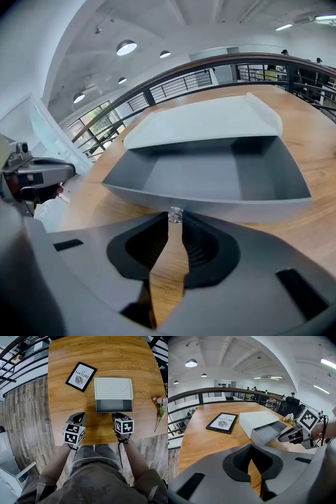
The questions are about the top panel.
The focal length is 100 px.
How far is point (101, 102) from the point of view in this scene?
16.324 feet

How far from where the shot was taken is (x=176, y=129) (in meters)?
0.15

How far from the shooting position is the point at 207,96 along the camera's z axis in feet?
1.50

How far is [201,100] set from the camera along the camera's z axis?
42.7 centimetres

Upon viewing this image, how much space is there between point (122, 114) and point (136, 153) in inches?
322.90

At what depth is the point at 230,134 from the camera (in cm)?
9.8

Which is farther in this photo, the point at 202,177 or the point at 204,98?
the point at 204,98

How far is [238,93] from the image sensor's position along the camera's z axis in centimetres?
36.2

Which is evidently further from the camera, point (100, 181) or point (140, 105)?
point (140, 105)

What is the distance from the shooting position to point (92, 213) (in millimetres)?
212

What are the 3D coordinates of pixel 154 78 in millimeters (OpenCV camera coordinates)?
(-123, -757, 672)

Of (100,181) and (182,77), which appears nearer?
(100,181)

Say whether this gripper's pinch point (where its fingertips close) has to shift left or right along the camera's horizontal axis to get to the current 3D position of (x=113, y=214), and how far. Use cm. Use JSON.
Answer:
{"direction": "left", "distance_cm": 11.7}

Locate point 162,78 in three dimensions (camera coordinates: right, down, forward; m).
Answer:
(-0.060, -0.735, 0.660)

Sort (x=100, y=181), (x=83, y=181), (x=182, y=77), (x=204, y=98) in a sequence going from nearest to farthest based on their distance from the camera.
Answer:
1. (x=100, y=181)
2. (x=83, y=181)
3. (x=204, y=98)
4. (x=182, y=77)

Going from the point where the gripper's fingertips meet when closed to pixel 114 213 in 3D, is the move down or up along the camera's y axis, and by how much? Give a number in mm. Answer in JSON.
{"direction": "down", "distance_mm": 42}

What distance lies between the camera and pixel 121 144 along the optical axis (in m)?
0.43

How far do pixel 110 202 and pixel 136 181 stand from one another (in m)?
0.09

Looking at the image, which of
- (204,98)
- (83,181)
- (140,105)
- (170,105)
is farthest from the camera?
(140,105)

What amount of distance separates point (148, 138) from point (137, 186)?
94 mm

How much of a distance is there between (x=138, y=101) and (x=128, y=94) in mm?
6985

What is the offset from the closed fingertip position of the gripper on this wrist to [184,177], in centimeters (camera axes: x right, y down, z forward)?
(2.6, -3.4, 6.5)

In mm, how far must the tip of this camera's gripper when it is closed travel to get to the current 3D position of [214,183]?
81

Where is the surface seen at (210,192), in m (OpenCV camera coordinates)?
(0.061, 0.036, 0.134)

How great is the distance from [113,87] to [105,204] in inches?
288.43

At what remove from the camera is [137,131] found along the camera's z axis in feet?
0.66

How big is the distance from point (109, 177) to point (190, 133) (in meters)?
0.15
